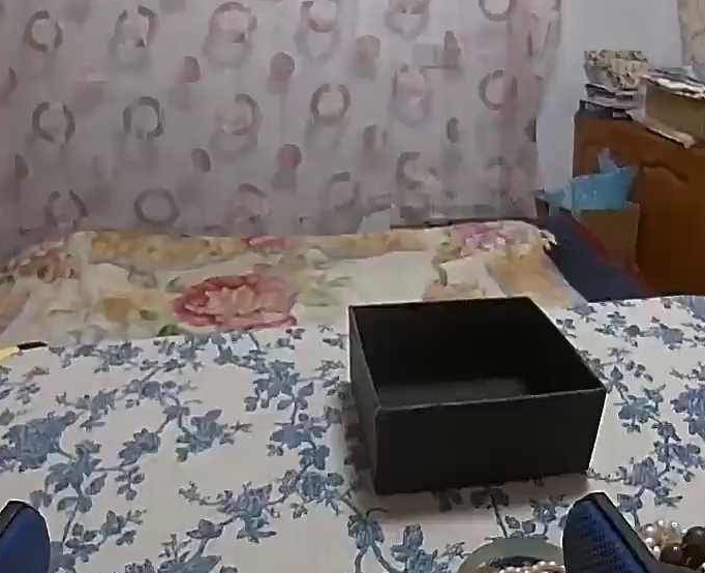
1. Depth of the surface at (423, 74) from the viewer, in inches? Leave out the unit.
86.1
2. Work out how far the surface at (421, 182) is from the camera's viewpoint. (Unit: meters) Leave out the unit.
2.334
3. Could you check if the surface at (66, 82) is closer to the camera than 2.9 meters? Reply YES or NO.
YES.
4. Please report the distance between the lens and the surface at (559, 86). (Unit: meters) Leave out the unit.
2.305
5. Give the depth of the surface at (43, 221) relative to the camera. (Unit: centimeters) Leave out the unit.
211.2
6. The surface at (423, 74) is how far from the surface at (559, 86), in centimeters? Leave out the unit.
56.5
